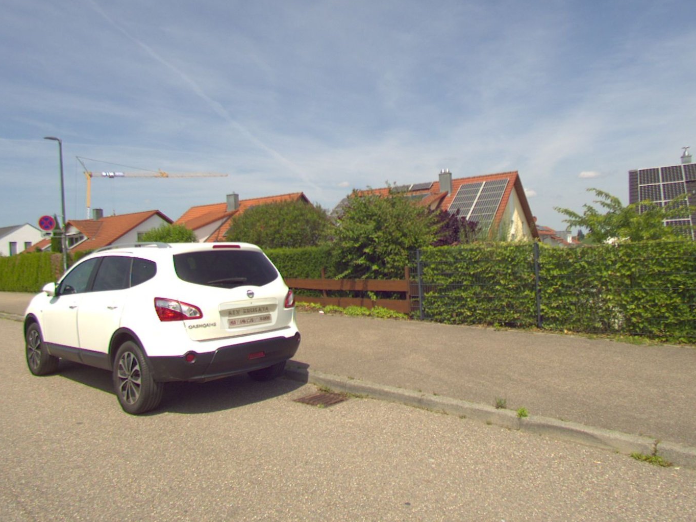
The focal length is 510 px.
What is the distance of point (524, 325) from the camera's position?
8100mm

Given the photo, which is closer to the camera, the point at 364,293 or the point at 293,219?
the point at 364,293

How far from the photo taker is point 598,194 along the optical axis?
14.0 metres

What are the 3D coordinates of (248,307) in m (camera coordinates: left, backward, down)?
(0.98, -5.06, 0.45)

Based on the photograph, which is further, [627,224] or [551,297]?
[627,224]

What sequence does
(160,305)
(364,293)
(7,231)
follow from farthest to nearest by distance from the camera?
(7,231)
(364,293)
(160,305)

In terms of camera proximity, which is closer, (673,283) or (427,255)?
(673,283)

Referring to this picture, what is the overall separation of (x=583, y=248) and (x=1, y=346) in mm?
10214

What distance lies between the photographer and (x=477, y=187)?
30.3 meters

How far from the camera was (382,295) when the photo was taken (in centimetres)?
1054

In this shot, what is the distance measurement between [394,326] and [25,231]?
64.5 m

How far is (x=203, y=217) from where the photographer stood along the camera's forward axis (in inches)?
1662

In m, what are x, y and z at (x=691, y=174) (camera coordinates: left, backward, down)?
(-17.10, -24.67, -4.17)

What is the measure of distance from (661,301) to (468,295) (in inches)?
114

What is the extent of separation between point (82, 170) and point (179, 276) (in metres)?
83.1

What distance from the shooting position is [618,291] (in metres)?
7.14

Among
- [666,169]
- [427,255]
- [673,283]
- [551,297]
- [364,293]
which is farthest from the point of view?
[666,169]

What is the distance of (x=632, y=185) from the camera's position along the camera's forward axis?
25.9m

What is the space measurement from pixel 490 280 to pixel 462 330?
1.07m

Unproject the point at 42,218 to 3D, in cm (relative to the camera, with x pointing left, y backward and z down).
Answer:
(1181, -2011, -161)

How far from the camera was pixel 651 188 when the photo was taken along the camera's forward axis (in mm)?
24905

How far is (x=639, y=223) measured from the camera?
12898 mm

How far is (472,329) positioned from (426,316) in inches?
54.2
